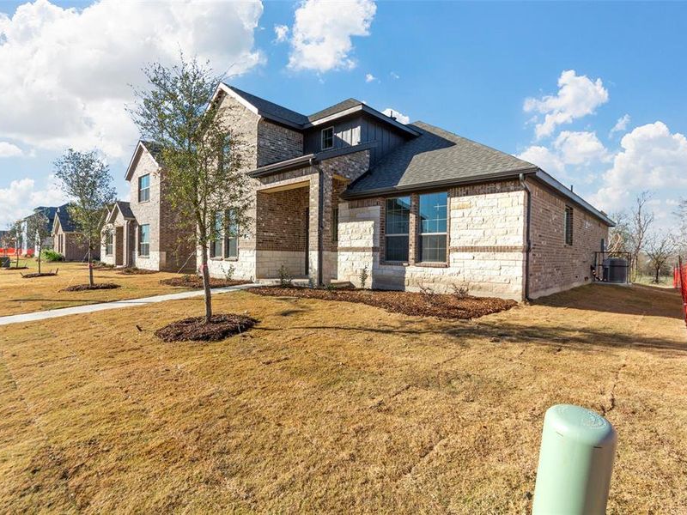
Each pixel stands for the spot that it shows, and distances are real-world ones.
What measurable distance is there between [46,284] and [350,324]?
14364mm

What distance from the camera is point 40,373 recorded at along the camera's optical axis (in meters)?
4.46

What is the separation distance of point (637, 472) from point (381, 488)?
1917mm

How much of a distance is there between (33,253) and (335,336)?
5707 centimetres

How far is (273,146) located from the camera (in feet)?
50.8

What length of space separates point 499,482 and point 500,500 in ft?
0.60

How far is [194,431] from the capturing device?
307 cm

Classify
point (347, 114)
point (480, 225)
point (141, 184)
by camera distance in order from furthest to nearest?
point (141, 184)
point (347, 114)
point (480, 225)

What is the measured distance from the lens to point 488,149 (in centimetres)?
1177

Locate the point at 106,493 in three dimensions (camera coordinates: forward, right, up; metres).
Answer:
(2.33, -1.65, -1.64)

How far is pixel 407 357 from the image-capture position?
16.6 ft

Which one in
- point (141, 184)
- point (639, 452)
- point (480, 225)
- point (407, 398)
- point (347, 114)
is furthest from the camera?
point (141, 184)

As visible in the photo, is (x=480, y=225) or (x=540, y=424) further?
(x=480, y=225)

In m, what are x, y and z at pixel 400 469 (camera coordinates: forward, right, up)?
(2.55, 0.43, -1.60)

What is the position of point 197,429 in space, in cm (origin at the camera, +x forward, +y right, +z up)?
(310, -136, -159)

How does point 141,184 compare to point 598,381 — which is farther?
point 141,184

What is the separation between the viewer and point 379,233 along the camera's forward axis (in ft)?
41.2

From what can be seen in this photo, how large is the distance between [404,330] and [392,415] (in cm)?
339

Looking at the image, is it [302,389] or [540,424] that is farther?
[302,389]

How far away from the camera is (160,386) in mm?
4039

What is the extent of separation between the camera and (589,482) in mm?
1551

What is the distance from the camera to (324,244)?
11.9 meters

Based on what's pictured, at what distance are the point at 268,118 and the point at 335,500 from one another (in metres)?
15.2
